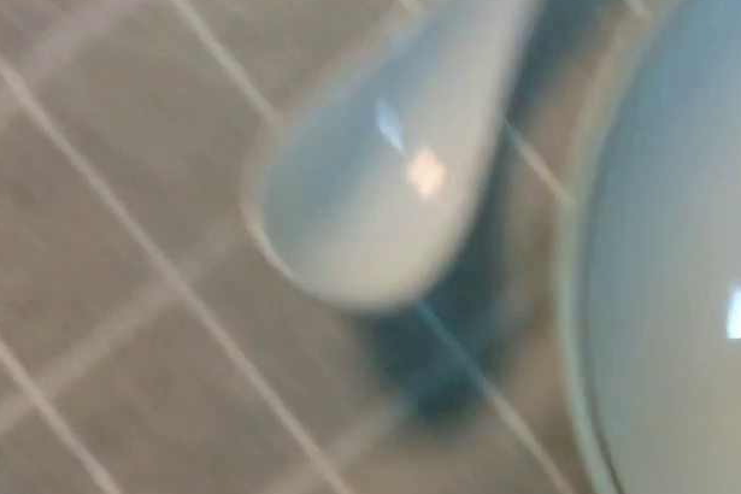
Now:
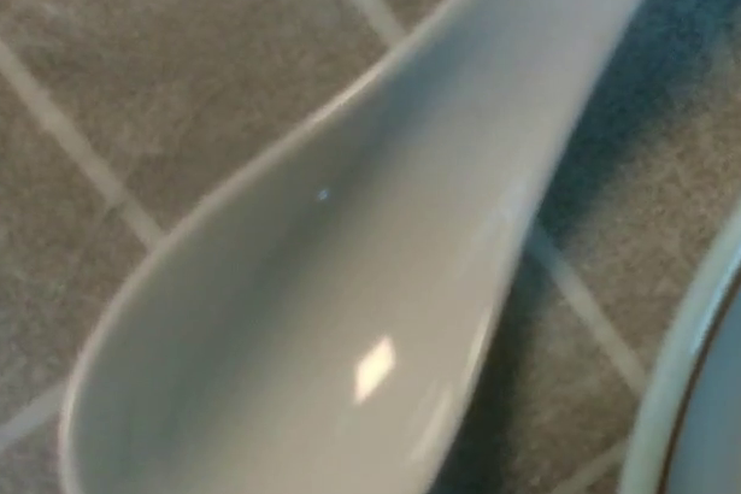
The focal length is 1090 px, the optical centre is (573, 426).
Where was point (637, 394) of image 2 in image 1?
[574, 220]
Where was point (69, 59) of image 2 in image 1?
[234, 44]
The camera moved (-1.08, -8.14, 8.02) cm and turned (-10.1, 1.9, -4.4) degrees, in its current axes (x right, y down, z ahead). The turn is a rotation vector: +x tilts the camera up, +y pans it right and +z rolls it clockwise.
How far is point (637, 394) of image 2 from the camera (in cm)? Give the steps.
Match in image 1: (574, 220)
Lens distortion: small
With the camera's turn undone = (574, 220) rotated by (10.1, -1.9, 4.4) degrees = (561, 11)
Shift in y = 11 - 394 = -383 px
Pixels from centre = 11 - 426 = -415 px
Depth = (focal length · move down - pixels from centre · move ahead) / shift = (1090 · (-8.14) - (-415) · 8.02) / (-383) = (-8872.6 - (-3328.3)) / (-383) = -5544.3 / (-383) = 14.5 cm
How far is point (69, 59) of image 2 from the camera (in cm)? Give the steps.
Match in image 1: (234, 44)
Lens distortion: small
With the camera's turn undone = (234, 44) rotated by (10.1, -1.9, 4.4) degrees = (204, -224)
Shift in y = -224 - 59 = -283 px
Pixels from centre = -224 - 426 = -650 px
Depth = (focal length · move down - pixels from centre · move ahead) / shift = (1090 · (-8.14) - (-650) · 8.02) / (-283) = (-8872.6 - (-5213)) / (-283) = -3659.6 / (-283) = 12.9 cm
